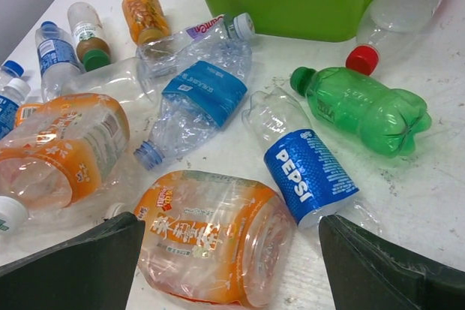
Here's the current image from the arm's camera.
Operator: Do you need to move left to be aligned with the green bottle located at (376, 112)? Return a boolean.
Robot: false
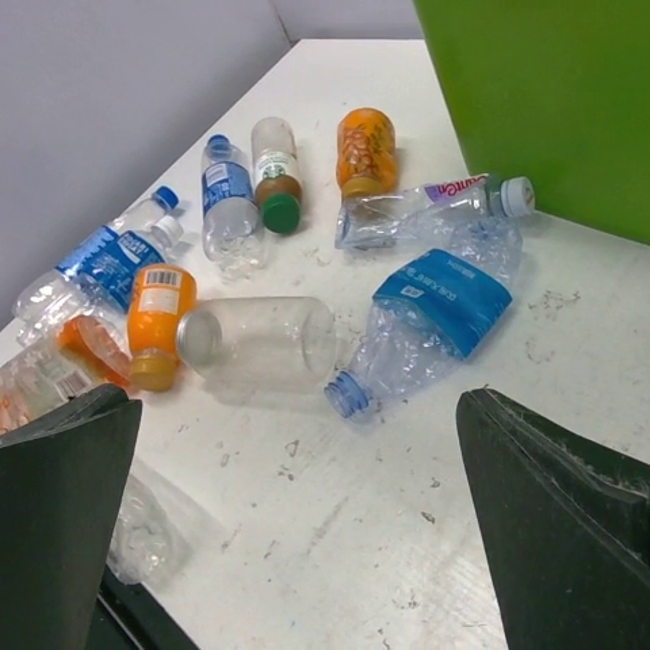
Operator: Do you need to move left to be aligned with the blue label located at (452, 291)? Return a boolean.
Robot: false
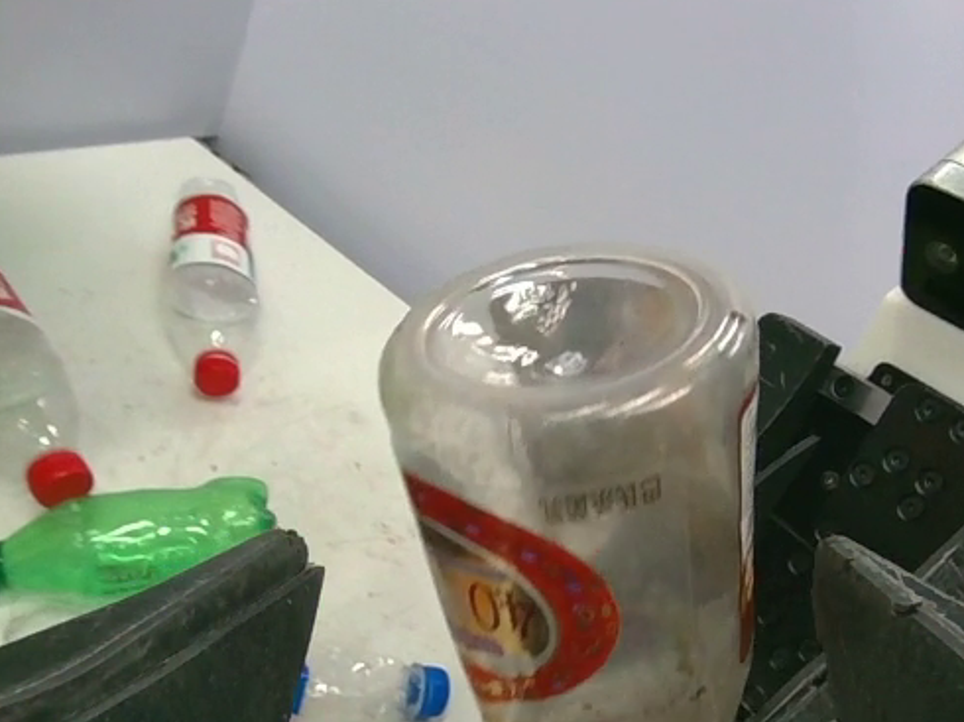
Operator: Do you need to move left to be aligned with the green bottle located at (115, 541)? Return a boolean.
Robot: true
